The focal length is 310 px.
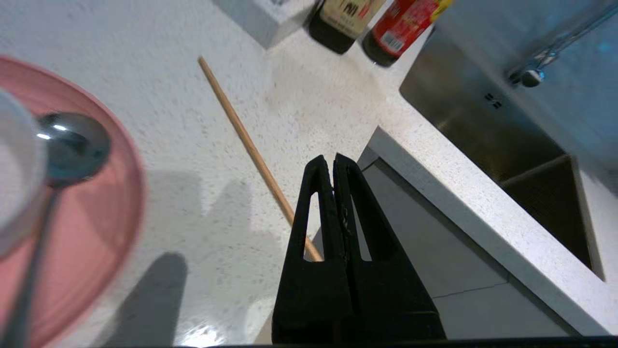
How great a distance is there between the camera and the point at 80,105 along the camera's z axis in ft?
0.70

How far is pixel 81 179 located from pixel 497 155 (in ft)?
3.23

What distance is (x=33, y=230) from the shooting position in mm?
190

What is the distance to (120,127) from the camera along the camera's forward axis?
228mm

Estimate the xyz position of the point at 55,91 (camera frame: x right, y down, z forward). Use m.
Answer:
(-0.168, -0.058, 0.207)

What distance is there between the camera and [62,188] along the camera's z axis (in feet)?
0.66

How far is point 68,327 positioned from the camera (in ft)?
0.59

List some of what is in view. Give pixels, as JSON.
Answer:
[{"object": "speckled white table", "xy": [299, 101]}, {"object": "white bowl", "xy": [14, 169]}, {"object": "pink plate", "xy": [96, 218]}, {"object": "spoon", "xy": [72, 147]}, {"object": "white box", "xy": [262, 16]}, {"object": "steel sink", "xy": [488, 125]}]

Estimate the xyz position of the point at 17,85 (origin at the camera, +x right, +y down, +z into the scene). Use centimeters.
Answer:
(-18.8, -6.0, 20.2)

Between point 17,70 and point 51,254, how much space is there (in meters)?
0.12

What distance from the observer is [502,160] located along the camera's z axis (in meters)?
0.90

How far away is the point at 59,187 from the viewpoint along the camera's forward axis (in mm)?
202

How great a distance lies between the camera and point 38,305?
0.18 meters
